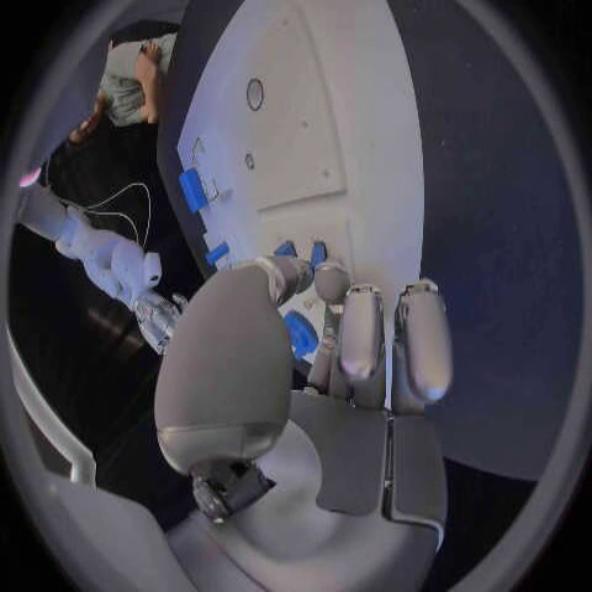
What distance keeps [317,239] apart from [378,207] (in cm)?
5.5

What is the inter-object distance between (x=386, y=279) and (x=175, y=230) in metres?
0.63

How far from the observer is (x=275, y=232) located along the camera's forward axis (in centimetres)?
17.1

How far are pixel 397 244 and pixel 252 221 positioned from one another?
15.9 centimetres

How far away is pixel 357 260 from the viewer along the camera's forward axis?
0.13 meters

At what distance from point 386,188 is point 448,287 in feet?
0.23

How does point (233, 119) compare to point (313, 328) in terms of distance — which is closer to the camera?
point (233, 119)

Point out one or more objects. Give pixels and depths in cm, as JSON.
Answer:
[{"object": "board", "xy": [321, 111], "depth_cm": 8.0}]

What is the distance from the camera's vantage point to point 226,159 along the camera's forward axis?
16.0 centimetres

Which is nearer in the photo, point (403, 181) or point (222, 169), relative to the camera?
point (403, 181)

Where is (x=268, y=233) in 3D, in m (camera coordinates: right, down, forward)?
(-0.033, -0.055, 0.181)

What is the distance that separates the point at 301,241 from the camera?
0.494 feet

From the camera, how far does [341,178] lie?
98 mm

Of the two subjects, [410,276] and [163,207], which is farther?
[163,207]

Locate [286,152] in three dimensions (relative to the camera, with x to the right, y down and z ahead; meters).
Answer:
(-0.009, -0.087, 0.110)

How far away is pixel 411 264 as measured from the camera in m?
0.10

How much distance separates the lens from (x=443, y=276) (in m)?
0.09

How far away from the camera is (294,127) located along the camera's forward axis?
0.10 m
